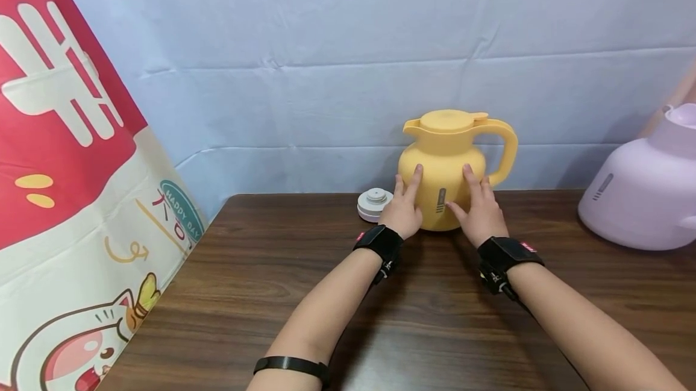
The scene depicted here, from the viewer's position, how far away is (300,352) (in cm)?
30.3

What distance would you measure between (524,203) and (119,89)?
893 mm

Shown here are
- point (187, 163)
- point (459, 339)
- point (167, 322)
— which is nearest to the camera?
point (459, 339)

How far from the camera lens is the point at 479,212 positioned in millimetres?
477

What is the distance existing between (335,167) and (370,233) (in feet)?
1.00

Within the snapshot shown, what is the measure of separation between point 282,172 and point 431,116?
39.5 centimetres

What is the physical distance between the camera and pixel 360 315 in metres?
0.50

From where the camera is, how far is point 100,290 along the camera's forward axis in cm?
43.9

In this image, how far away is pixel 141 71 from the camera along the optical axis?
54.2cm

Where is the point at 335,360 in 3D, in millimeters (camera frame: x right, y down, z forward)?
(-19, 277, 434)

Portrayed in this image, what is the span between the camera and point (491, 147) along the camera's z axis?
2.083 feet

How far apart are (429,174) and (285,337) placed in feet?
1.23

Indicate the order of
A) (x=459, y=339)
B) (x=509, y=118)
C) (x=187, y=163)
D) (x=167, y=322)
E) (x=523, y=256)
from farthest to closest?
(x=187, y=163)
(x=509, y=118)
(x=167, y=322)
(x=459, y=339)
(x=523, y=256)

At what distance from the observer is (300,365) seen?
0.960 ft

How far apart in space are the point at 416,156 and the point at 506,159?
0.511 feet

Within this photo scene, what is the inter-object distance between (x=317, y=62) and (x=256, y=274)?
47.5 centimetres

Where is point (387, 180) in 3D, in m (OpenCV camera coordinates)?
(0.096, -0.040, 0.714)

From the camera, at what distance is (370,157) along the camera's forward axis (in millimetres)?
680

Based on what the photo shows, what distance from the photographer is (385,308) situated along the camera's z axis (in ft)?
1.63

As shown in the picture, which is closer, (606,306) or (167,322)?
(606,306)

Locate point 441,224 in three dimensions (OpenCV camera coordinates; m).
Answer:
(0.184, 0.064, 0.584)

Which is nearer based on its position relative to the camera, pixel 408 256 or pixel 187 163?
pixel 408 256

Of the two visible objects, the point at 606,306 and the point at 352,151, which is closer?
the point at 606,306
